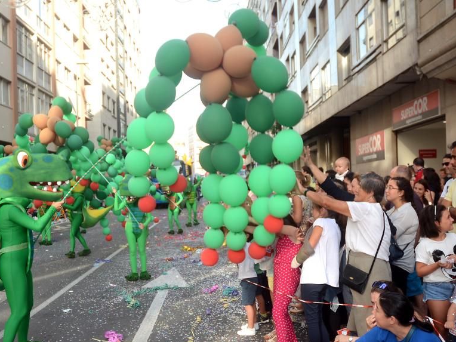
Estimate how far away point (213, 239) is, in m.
3.83
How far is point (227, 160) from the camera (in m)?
3.73
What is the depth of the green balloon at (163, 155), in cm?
365.4
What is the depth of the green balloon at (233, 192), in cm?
366.6
